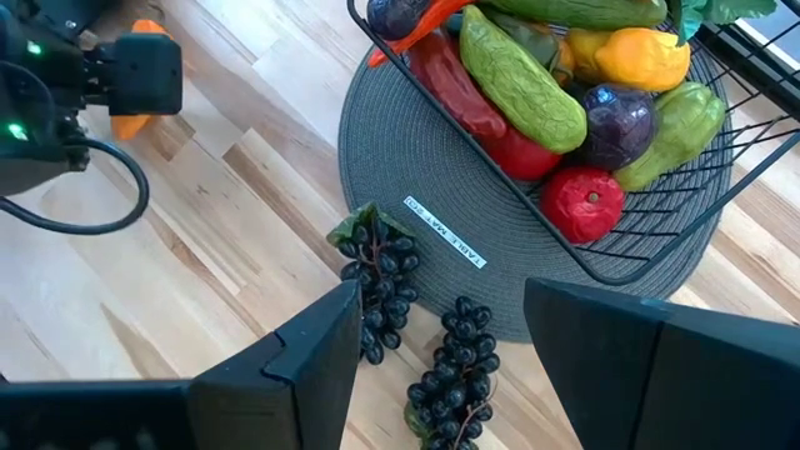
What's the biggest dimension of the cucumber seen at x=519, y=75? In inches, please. 4.9 in.
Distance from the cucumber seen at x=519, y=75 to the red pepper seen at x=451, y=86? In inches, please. 2.0 in.
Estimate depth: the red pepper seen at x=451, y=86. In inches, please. 12.2 in.
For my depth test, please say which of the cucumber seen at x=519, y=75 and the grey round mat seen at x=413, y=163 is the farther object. The grey round mat.
